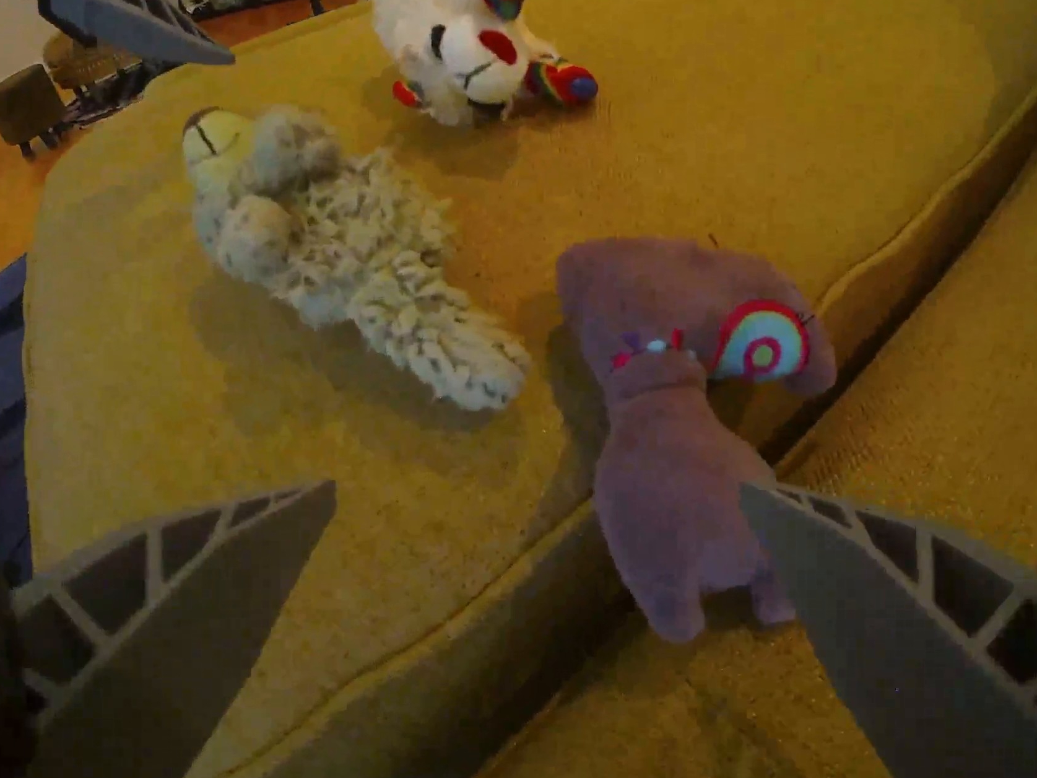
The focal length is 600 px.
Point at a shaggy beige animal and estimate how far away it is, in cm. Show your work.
Position in the image: (336, 231)
Edge pixels: (315, 327), (401, 170)
Size in the image = sqrt((401 - 315)^2 + (327 - 170)^2) = 179 px
True size: about 5.4 cm
Distance = focal length * true size / size in the image = 600 * 5.4 / 179 = 18.1 cm
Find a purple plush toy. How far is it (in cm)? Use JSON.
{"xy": [667, 316], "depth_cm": 16.8}
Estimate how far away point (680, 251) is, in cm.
18.1
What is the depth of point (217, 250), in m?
0.17
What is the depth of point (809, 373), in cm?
17.9
